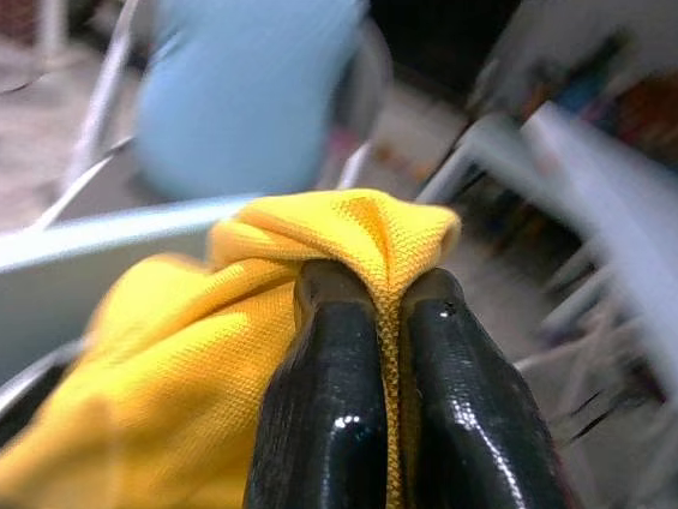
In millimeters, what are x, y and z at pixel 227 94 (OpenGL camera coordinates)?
(-171, 245, -739)

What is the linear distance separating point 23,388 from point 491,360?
314 mm

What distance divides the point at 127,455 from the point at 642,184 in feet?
3.37

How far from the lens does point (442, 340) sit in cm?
6.5

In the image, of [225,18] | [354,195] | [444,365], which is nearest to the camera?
[444,365]

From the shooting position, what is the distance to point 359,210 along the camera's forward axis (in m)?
0.09

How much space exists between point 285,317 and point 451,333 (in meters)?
0.04

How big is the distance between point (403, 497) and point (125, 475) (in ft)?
0.24

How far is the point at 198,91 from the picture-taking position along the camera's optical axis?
0.73 m

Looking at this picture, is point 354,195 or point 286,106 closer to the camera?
point 354,195

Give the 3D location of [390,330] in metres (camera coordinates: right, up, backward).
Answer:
(0.008, -0.012, -0.076)

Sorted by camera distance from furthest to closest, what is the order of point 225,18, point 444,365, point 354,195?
point 225,18
point 354,195
point 444,365

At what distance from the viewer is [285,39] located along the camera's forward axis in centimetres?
73.7

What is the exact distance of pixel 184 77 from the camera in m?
0.73

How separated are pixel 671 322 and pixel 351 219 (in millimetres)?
551

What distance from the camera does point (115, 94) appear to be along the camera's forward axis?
0.78 metres

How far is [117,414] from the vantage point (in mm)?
102

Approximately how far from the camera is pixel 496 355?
0.07 meters

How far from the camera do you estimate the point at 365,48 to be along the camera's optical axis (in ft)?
2.70

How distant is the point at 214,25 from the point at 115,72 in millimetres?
183

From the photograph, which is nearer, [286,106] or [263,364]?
[263,364]

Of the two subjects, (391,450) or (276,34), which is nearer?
(391,450)

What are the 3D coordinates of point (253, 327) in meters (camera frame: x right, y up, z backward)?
(-0.018, -0.016, -0.103)
